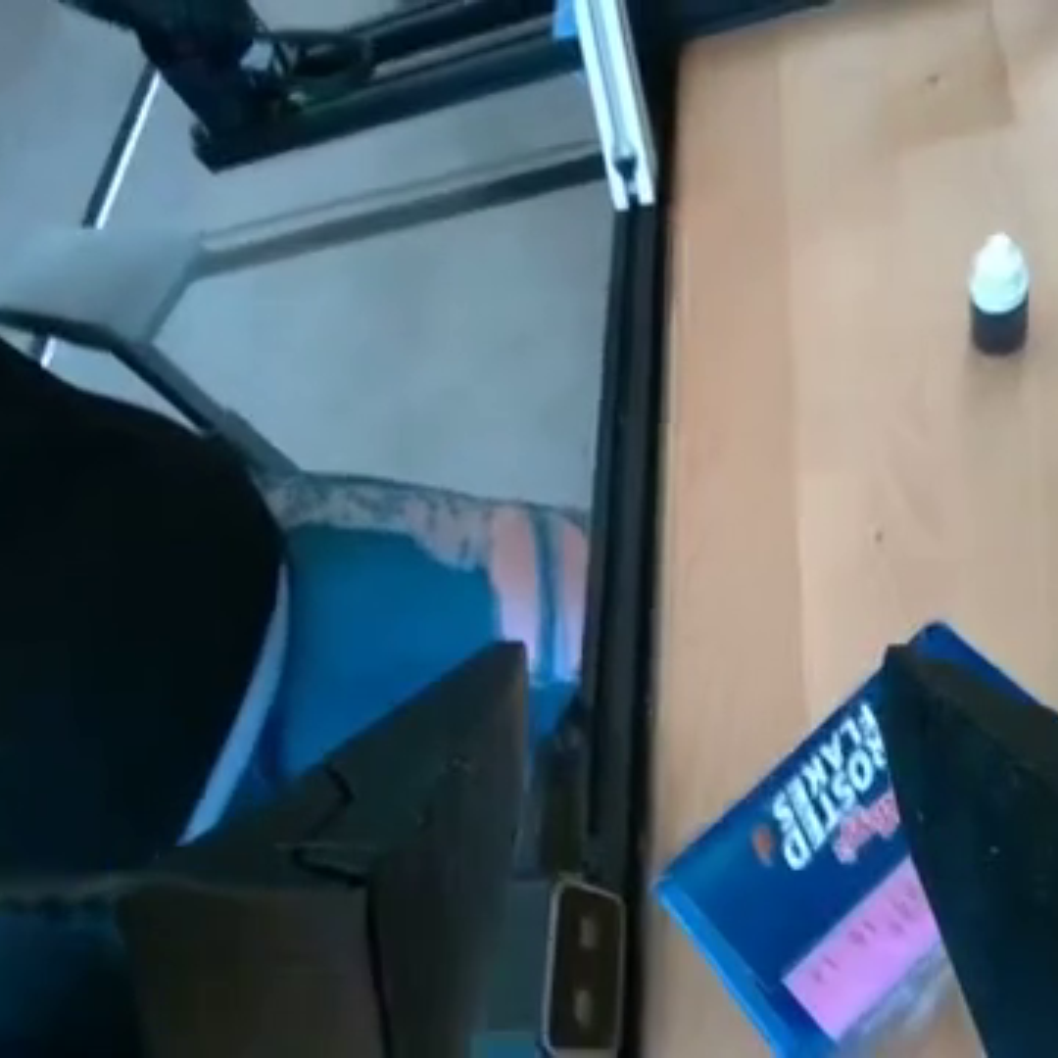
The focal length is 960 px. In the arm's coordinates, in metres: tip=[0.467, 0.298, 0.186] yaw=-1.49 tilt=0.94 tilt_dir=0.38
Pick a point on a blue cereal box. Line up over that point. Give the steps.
Blue cereal box: pixel (821, 865)
Spot straight below the gripper: (832, 816)
Error right in the image ≈ -0.003 m
Error up in the image ≈ -0.008 m
Image right, in the arm's axes = (cos(yaw), sin(yaw)) = (cos(-1.49), sin(-1.49)) = (0.081, -0.997)
Image up, in the arm's axes = (-sin(yaw), cos(yaw)) = (0.997, 0.081)
Move = error right × image right + error up × image up = -0.003 × (0.081, -0.997) + (-0.008) × (0.997, 0.081) = (-0.008, 0.002) m
Goal = tip + move = (0.467, 0.298) + (-0.008, 0.002) = (0.459, 0.300) m
Distance to move = √((-0.008)² + 0.002²) = 0.008 m
Lined up to begin with (within 0.02 m)? 0.008 < 0.02, so yes
